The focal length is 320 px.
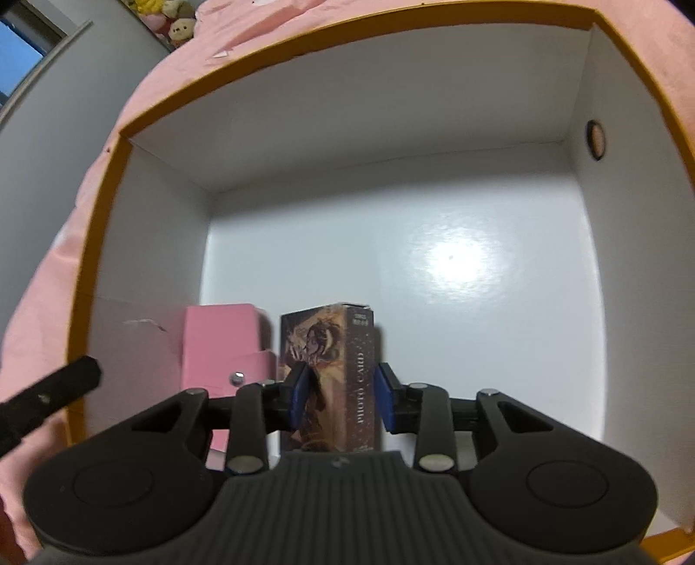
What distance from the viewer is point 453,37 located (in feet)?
0.35

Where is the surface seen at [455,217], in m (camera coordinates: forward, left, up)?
(0.191, -0.072, 0.047)

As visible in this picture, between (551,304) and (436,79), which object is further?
(551,304)

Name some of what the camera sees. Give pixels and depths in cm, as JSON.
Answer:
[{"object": "matte pink case", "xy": [219, 343], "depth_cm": 21.2}, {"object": "card box", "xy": [334, 373], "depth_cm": 13.4}]

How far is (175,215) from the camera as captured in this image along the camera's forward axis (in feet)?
0.75

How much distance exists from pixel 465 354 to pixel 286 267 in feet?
0.44

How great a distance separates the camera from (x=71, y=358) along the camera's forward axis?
141mm

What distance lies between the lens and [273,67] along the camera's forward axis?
0.431 feet

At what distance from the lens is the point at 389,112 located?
16.7 centimetres

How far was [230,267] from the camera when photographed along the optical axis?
24.8 centimetres

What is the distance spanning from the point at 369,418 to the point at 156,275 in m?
0.18

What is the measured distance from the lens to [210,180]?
0.24m

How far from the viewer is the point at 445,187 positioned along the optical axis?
19.7cm

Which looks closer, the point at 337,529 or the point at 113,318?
the point at 337,529

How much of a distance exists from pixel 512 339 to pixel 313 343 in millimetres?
112

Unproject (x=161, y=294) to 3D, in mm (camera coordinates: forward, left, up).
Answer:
(214, 132, -1)

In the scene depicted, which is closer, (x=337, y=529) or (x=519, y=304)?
(x=337, y=529)

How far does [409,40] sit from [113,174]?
0.645 ft
